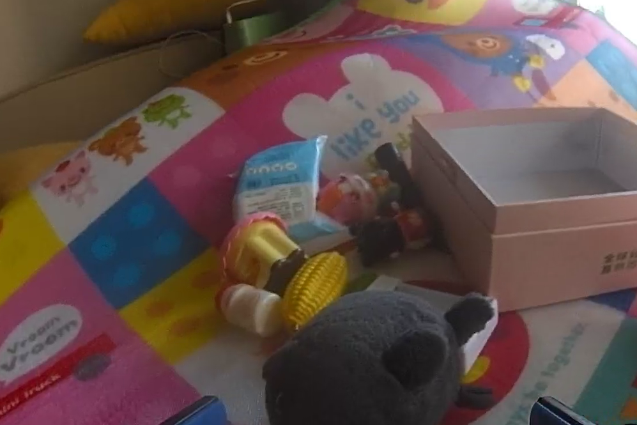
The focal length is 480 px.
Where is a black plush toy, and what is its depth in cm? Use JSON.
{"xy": [365, 383], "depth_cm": 15.5}
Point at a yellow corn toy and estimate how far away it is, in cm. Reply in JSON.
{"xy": [319, 282], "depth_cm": 27.9}
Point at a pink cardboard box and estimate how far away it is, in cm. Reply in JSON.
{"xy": [553, 204], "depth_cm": 23.7}
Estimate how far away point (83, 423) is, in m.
0.23
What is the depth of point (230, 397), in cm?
23.8
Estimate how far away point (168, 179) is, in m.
0.39
